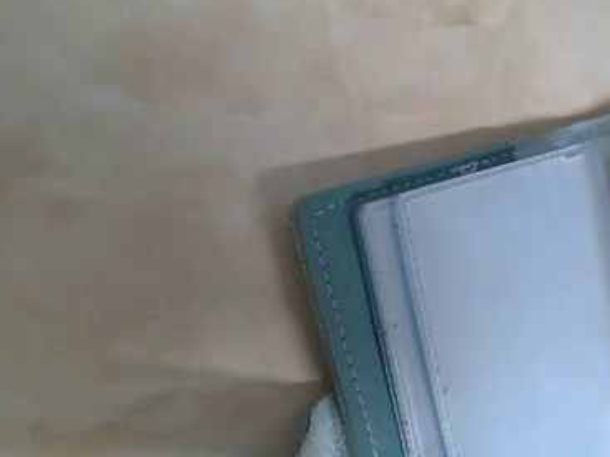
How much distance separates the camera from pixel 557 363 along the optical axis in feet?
0.486

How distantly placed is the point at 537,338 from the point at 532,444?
2.5cm

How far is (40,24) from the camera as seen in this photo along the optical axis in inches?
4.66

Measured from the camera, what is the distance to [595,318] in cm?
15.2

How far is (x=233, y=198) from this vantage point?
13.0cm

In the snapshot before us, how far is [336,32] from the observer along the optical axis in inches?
5.50

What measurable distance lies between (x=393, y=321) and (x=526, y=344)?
3.5cm

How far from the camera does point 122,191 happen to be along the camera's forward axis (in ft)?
0.402

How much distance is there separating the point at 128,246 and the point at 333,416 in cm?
5.4

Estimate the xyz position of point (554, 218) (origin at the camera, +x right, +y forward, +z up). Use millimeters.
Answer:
(58, 149, 2)

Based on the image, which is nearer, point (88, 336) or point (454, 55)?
point (88, 336)

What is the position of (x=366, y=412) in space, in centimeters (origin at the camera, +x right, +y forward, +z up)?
(1.3, 13.2, -3.8)

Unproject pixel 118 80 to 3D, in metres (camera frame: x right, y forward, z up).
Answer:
(-0.034, 0.123, 0.027)

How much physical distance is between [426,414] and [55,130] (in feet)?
0.299

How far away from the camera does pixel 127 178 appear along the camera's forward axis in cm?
12.3

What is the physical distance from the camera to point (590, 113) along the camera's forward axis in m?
0.167

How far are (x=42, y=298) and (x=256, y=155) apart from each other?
48mm

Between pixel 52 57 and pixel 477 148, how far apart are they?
3.54 inches

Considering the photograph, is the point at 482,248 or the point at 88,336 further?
the point at 482,248

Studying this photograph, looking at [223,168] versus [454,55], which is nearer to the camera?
[223,168]

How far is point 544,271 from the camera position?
147 millimetres
